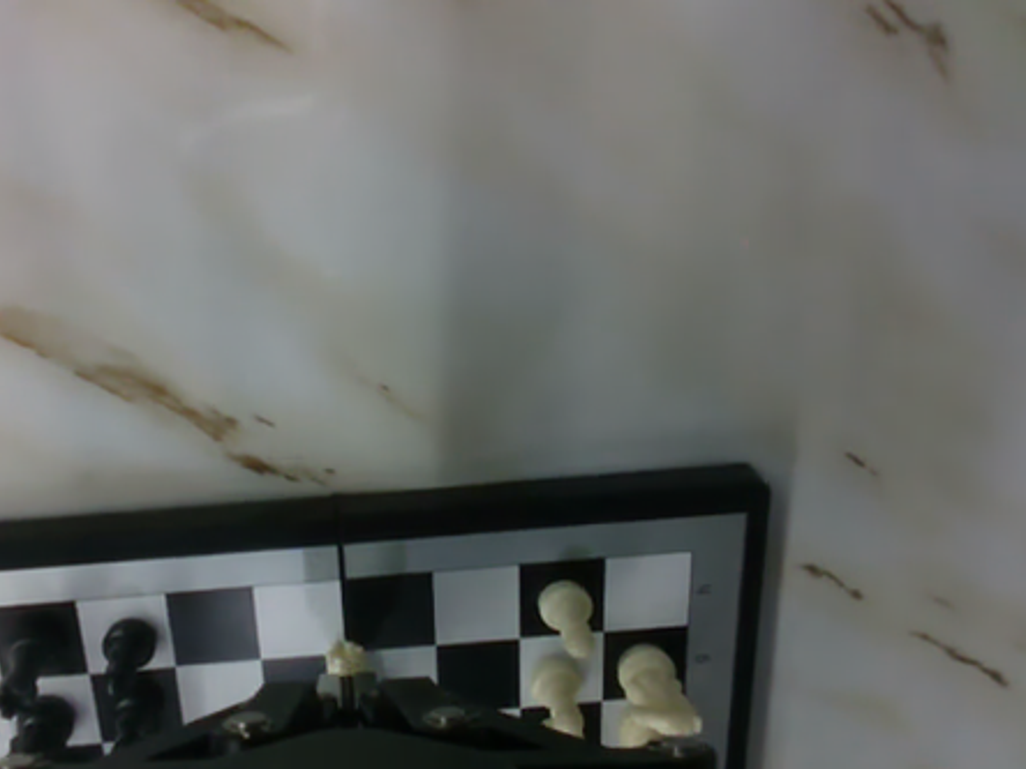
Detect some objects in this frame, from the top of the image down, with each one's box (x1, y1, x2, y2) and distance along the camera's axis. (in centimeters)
black chess piece: [102, 619, 157, 702], 25.7 cm
black chess piece: [111, 674, 166, 746], 26.7 cm
black chess piece: [12, 695, 76, 755], 26.4 cm

